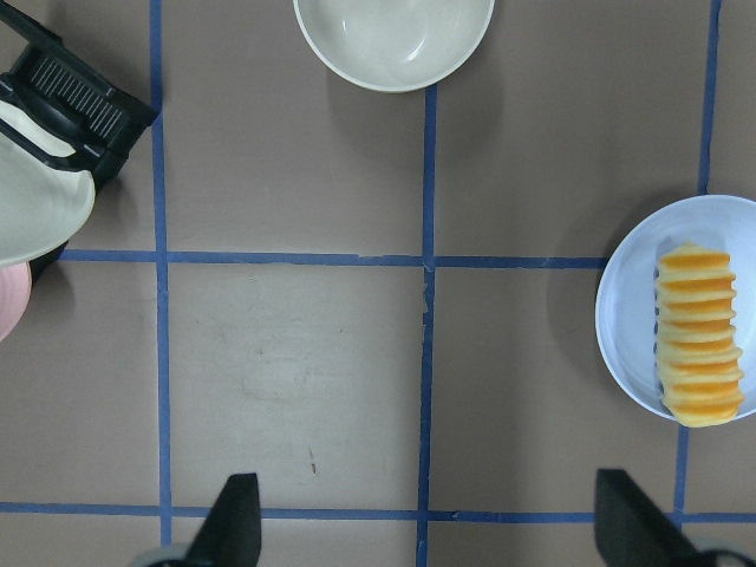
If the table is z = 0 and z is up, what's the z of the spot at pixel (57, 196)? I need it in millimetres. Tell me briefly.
Its height is 44mm.
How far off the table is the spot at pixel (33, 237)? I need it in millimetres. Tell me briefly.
Its height is 90mm.
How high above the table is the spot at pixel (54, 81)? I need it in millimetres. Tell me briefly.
Its height is 36mm.
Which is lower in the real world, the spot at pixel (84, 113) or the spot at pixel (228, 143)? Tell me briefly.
The spot at pixel (228, 143) is lower.
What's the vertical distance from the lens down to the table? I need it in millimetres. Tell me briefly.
It's 492mm up.
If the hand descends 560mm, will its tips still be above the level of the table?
Nope.
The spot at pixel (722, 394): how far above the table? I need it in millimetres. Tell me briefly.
It's 48mm up.
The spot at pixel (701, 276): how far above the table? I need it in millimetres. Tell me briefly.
Its height is 42mm.
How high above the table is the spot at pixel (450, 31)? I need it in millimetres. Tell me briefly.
Its height is 19mm.
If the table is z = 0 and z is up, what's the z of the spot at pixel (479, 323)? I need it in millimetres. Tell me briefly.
It's 0mm up.
